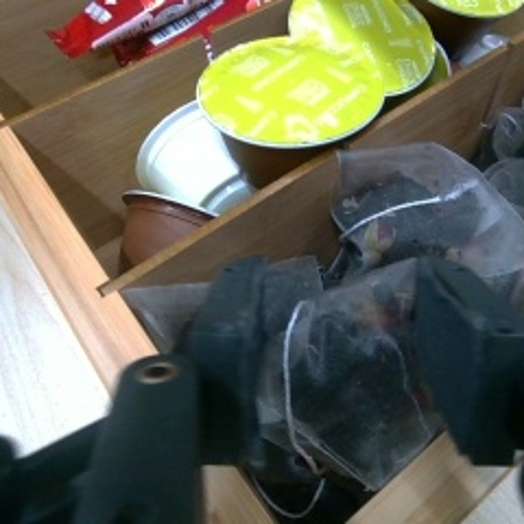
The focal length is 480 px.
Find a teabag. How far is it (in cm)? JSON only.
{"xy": [420, 206], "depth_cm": 12.8}
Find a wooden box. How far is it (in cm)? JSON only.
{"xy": [55, 114], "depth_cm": 14.2}
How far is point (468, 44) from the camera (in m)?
0.181
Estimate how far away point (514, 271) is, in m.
0.117
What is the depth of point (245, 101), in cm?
12.8
